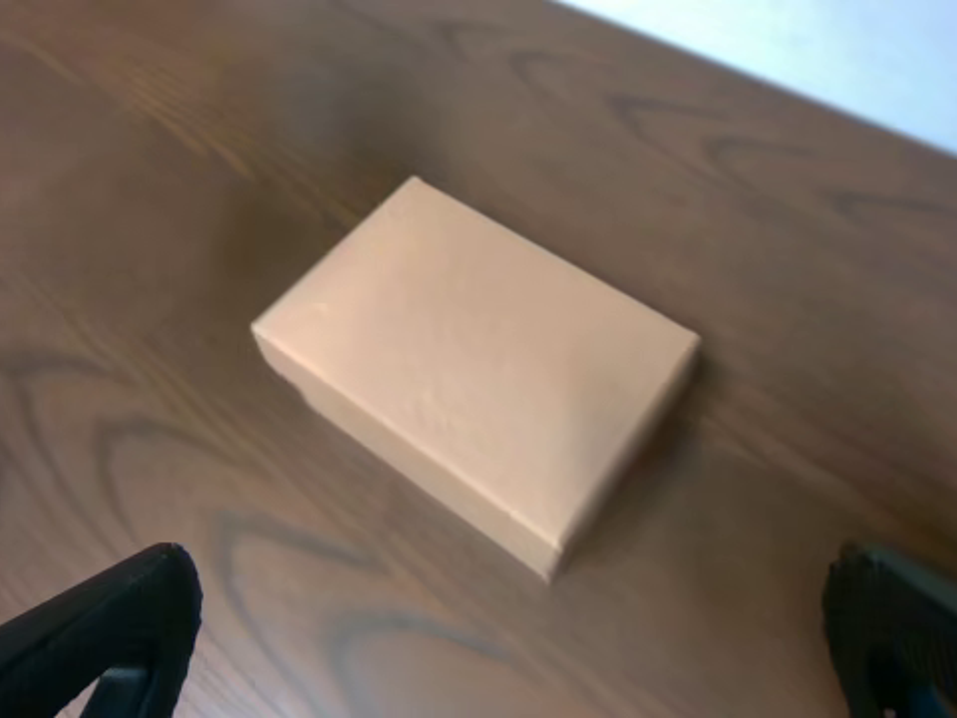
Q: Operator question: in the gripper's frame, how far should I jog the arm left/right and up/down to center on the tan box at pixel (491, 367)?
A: left by 0.8 centimeters / down by 7.1 centimeters
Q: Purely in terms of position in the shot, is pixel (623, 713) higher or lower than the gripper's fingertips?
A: lower
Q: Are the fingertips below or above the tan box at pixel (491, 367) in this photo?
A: below
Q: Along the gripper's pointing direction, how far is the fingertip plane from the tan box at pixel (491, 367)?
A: 22.5 centimeters
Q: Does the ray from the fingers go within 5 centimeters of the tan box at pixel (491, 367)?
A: nope
